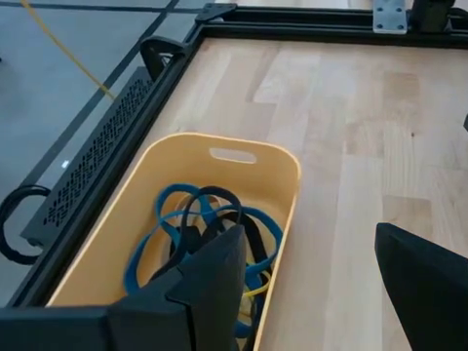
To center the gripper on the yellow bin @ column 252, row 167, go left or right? From what I can see, left.
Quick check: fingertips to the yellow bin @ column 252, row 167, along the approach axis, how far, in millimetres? Around 191 mm forward.
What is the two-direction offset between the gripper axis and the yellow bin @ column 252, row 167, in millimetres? It's 37 mm left and 37 mm down.
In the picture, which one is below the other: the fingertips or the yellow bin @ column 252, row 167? The fingertips appear below the yellow bin @ column 252, row 167 in the picture.
